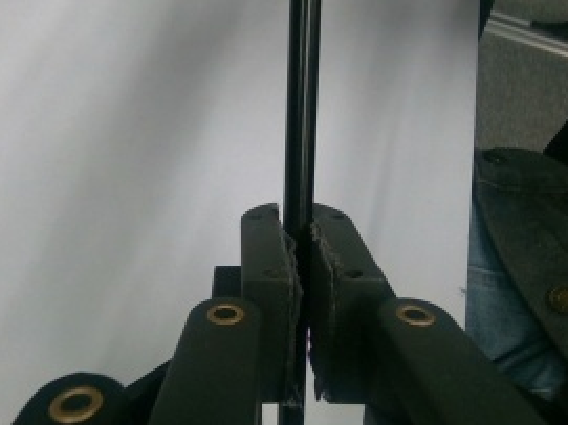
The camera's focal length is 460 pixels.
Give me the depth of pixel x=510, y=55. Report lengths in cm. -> 102.6 cm
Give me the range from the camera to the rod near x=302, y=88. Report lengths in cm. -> 9.5 cm
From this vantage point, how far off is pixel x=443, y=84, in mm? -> 239 mm
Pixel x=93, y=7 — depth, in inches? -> 8.7 in
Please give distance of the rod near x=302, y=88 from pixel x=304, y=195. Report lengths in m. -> 0.023 m
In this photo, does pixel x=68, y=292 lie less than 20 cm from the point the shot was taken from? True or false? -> true
